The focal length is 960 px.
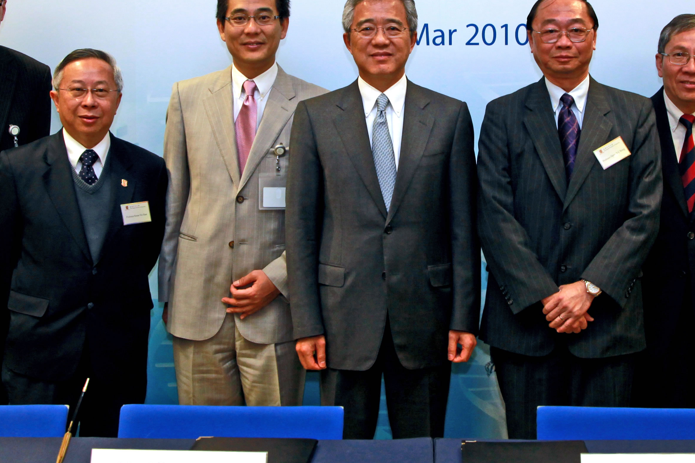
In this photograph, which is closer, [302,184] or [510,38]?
[302,184]

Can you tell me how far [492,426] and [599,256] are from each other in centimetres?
134

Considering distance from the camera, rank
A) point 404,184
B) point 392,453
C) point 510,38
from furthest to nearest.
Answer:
point 510,38
point 404,184
point 392,453

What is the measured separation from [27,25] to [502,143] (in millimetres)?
1978

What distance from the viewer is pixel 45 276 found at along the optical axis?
2997 millimetres

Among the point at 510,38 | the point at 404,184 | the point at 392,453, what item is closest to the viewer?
the point at 392,453

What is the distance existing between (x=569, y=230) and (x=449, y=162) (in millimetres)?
419

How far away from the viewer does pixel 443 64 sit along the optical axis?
145 inches

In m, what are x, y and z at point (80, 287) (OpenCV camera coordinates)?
(-0.80, 0.16, 2.98)

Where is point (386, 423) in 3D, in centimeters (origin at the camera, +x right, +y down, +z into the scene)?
(17, 79, 411)

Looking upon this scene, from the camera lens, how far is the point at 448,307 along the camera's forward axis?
2.95 metres

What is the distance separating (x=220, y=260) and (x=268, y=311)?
0.75ft

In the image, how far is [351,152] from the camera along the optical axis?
9.51ft

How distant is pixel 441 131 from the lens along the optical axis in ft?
9.56

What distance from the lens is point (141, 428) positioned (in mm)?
2295

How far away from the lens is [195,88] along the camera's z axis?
328 cm

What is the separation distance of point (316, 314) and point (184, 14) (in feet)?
4.72

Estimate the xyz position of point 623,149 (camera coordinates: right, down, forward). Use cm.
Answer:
(85, -25, 287)

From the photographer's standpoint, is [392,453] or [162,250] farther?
[162,250]

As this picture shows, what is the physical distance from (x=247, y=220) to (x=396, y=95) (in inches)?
25.8

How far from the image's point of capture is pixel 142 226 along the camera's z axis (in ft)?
10.1

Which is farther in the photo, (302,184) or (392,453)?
(302,184)

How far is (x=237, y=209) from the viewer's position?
318 cm
